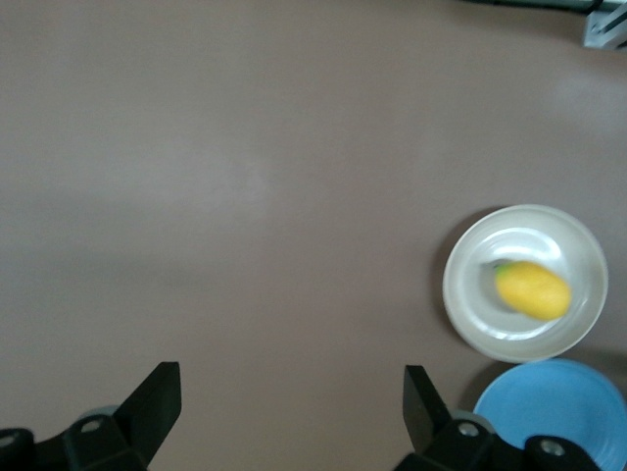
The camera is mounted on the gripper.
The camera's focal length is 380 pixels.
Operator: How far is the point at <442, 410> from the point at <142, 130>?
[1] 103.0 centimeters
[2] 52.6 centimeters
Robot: 2
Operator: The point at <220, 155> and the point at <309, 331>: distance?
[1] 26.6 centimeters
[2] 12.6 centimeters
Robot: 1
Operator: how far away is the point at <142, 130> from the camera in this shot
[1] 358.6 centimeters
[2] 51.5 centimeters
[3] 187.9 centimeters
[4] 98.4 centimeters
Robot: 2
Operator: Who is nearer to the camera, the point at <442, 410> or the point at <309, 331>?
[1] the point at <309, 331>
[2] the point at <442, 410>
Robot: 2
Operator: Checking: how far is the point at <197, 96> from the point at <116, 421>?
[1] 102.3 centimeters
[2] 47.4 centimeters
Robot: 2
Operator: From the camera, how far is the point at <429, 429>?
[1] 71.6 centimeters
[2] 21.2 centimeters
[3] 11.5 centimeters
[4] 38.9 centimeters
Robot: 3
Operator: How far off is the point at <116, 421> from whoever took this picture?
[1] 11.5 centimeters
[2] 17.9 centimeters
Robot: 1
